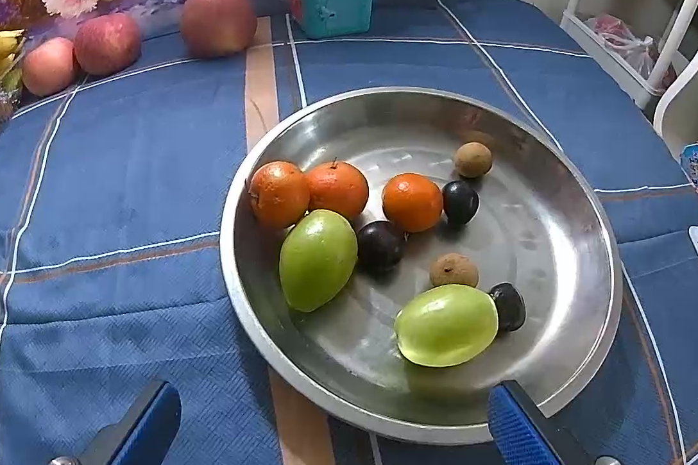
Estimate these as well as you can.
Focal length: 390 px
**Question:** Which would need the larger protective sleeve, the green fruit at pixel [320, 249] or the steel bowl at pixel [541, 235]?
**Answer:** The steel bowl

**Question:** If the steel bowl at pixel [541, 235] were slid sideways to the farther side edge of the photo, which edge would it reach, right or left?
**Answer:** Left

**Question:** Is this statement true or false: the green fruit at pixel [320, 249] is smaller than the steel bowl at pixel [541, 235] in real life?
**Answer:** True

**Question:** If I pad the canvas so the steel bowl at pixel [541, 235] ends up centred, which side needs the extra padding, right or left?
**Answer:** Right

